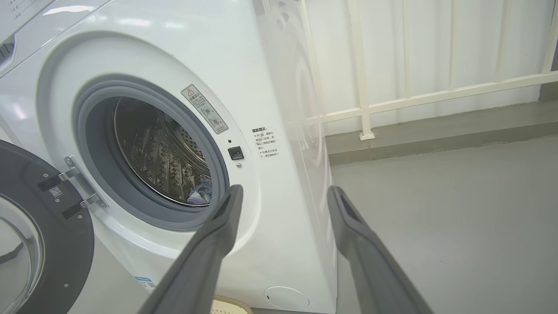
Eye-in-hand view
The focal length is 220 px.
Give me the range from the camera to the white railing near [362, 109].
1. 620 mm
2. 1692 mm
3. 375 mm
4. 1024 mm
4.
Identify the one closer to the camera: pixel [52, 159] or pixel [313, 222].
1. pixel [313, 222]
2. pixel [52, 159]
1.
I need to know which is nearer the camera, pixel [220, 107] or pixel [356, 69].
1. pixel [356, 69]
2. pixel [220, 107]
2.
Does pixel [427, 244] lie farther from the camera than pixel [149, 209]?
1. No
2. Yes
2.
